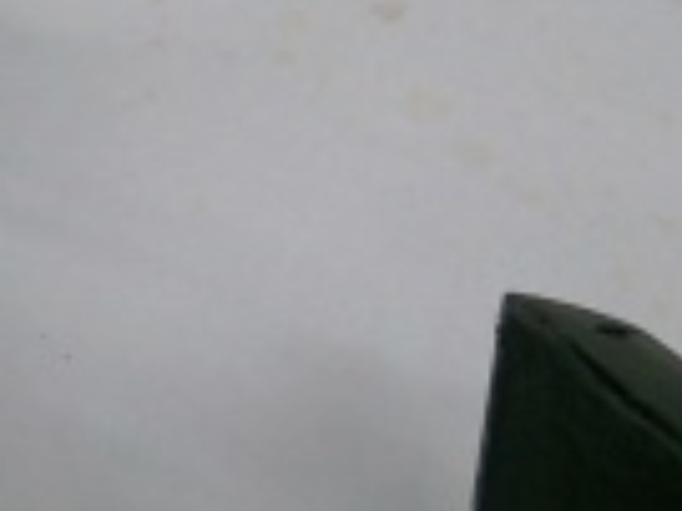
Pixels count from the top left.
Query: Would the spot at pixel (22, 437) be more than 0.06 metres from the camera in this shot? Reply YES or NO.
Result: YES.
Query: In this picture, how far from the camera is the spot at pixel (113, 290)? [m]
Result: It's about 0.146 metres away.
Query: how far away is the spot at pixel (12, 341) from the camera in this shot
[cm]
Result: It's roughly 13.9 centimetres from the lens.
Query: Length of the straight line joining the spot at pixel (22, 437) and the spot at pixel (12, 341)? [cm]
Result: About 1.4 centimetres apart.
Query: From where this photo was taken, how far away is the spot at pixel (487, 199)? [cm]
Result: I'd say 16.6 centimetres.
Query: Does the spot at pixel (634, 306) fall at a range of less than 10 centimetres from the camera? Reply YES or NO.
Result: NO.
